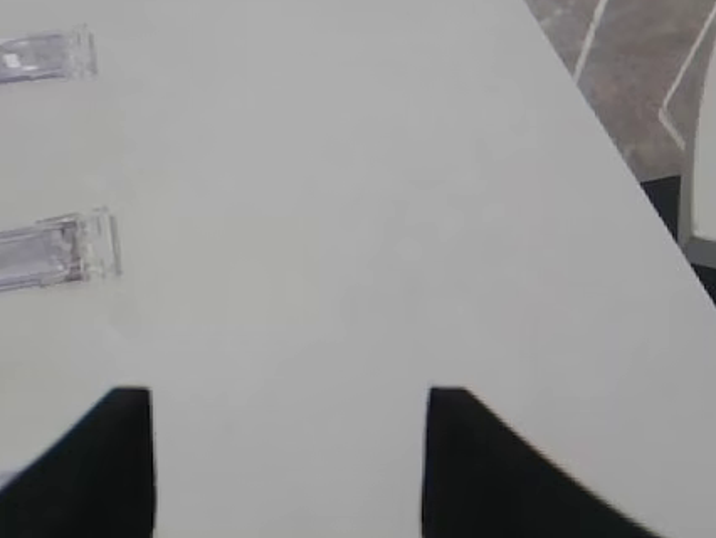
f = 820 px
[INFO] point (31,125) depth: 17.3 in
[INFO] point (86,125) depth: 17.5 in
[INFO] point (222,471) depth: 13.1 in
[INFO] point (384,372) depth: 14.4 in
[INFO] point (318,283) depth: 15.4 in
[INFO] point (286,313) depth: 15.0 in
